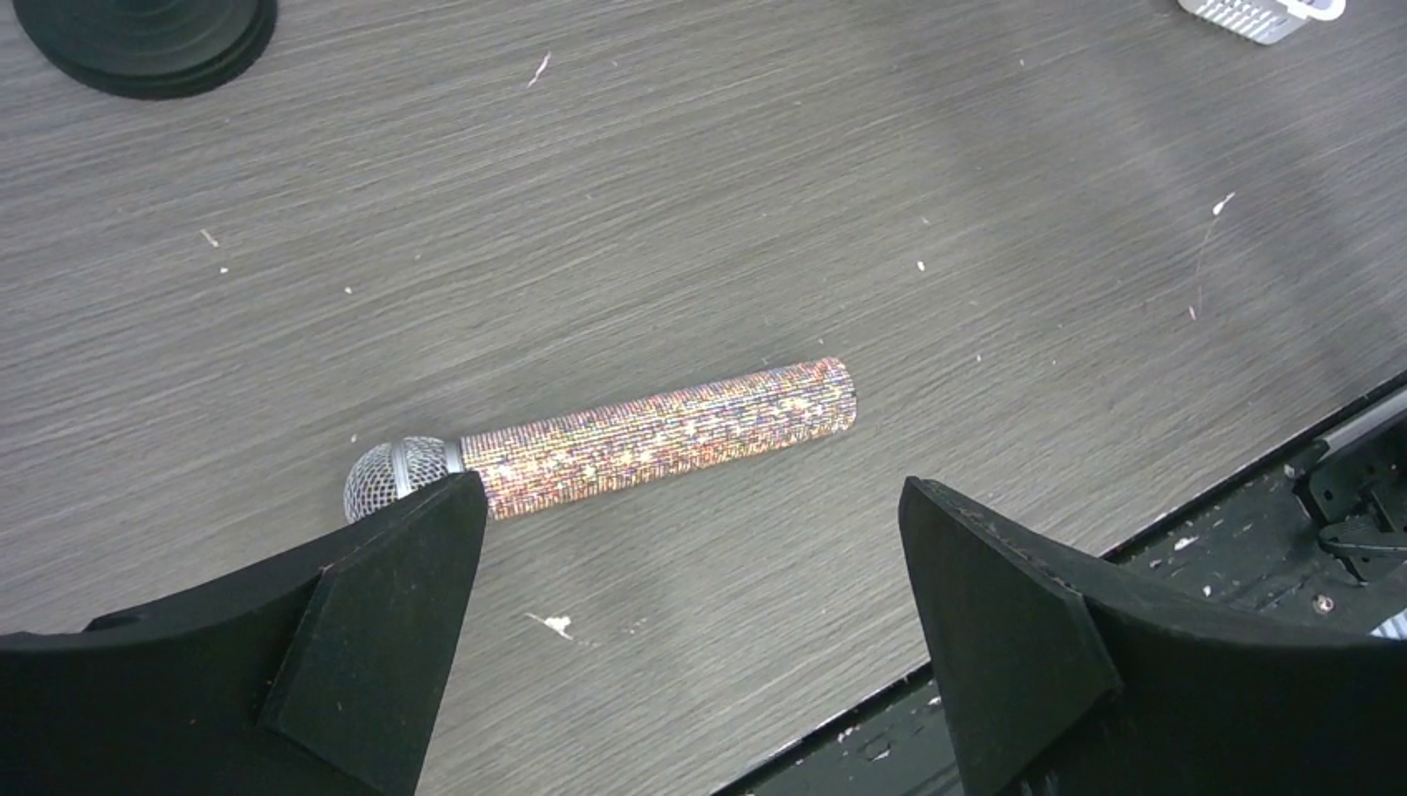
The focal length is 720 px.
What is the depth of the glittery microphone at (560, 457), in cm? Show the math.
Physical span ~ 22.9 cm
Edges: (343, 499), (856, 402)
Span in pixels = sqrt((856 - 343)**2 + (499 - 402)**2) = 522 px
Distance = focal length * physical span / span in pixels = 720 * 22.9 / 522 = 31.6 cm
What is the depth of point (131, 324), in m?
0.32
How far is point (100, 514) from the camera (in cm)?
30.1
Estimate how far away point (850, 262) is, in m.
0.40
